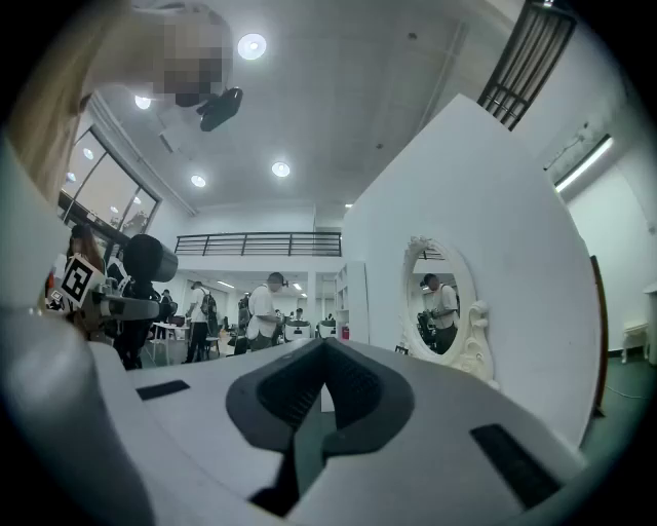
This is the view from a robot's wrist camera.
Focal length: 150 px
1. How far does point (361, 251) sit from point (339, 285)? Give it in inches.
Approximately 28.6in.
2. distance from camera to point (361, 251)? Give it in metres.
It's about 2.336m away.
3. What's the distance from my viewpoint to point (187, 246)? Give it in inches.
Depth: 189.8in.
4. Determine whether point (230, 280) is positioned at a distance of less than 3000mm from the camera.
No
